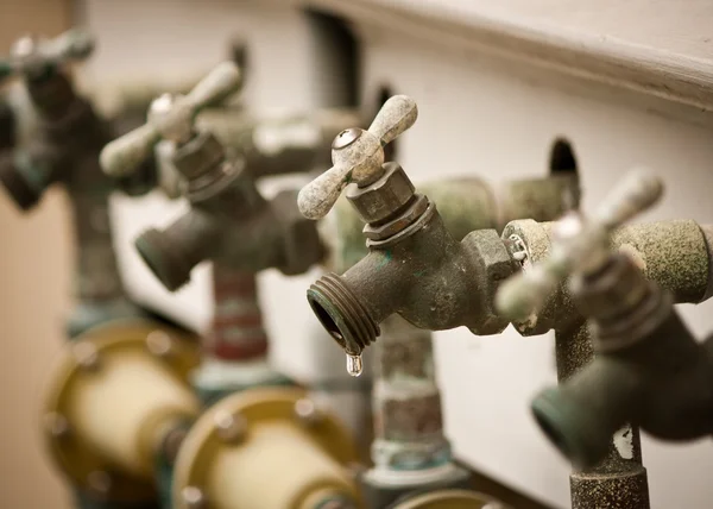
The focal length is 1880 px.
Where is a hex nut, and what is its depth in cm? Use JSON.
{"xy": [490, 275], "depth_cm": 59.4}
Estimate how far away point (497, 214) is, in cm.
69.2
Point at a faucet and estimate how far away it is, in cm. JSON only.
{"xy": [398, 247], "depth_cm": 59.6}
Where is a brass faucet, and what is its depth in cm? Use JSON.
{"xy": [213, 195], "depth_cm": 70.8}
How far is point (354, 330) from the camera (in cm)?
57.9
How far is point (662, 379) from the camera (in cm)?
53.8
